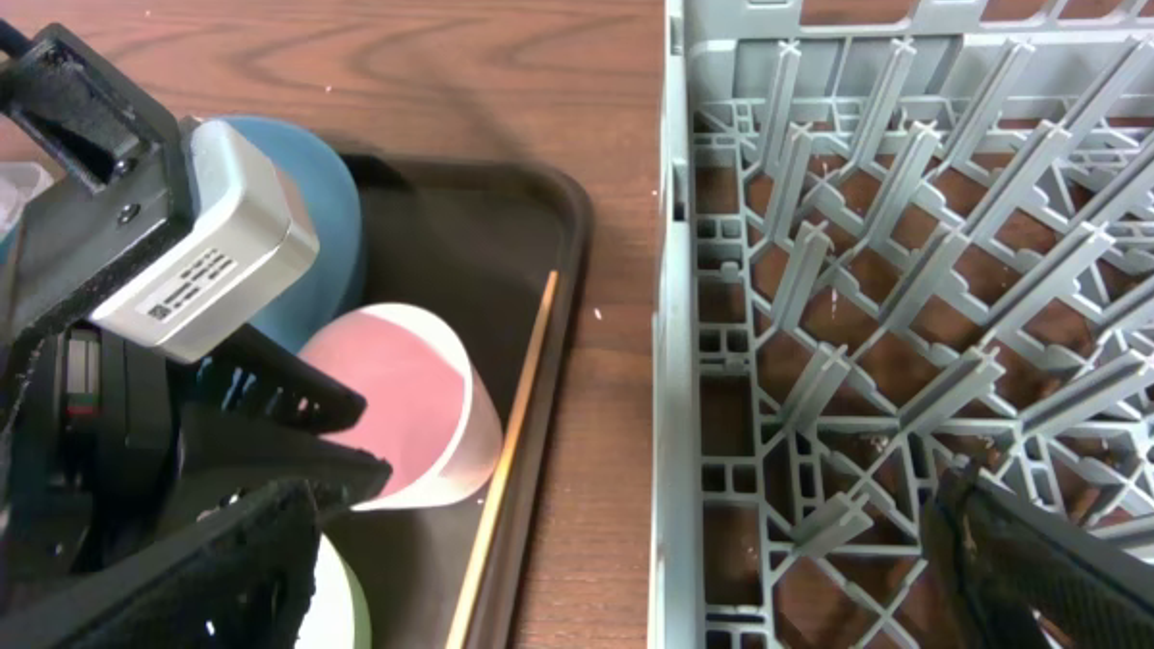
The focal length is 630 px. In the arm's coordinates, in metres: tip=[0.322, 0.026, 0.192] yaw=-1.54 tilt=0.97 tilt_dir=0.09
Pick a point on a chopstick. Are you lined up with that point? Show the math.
Chopstick: at (465, 609)
Where the gripper would land, going straight down: (650, 620)
Gap right in the image ≈ -0.079 m
Gap up in the image ≈ 0.002 m
Image right, in the arm's axes = (cos(yaw), sin(yaw)) = (cos(-1.54), sin(-1.54)) = (0.031, -1.000)
Image up, in the arm's axes = (-sin(yaw), cos(yaw)) = (1.000, 0.031)
Move = gap right · image right + gap up · image up = -0.079 · (0.031, -1.000) + 0.002 · (1.000, 0.031) = (0.000, 0.079) m
New position = tip + move = (0.322, 0.026) + (0.000, 0.079) = (0.322, 0.105) m
Length of the move = √(0.000² + 0.079²) = 0.079 m
Lined up (within 0.02 m)? 0.079 ≥ 0.02, so no
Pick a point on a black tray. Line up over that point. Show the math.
Black tray: at (472, 224)
Where the gripper would land, going straight down: (650, 620)
Gap right in the image ≈ -0.100 m
Gap up in the image ≈ 0.208 m
Image right, in the arm's axes = (cos(yaw), sin(yaw)) = (cos(-1.54), sin(-1.54)) = (0.031, -1.000)
Image up, in the arm's axes = (-sin(yaw), cos(yaw)) = (1.000, 0.031)
Move = gap right · image right + gap up · image up = -0.100 · (0.031, -1.000) + 0.208 · (1.000, 0.031) = (0.205, 0.106) m
New position = tip + move = (0.322, 0.026) + (0.205, 0.106) = (0.527, 0.132) m
Length of the move = √(0.205² + 0.106²) = 0.231 m
Lined up before moving (within 0.02 m)? 0.231 ≥ 0.02, so no
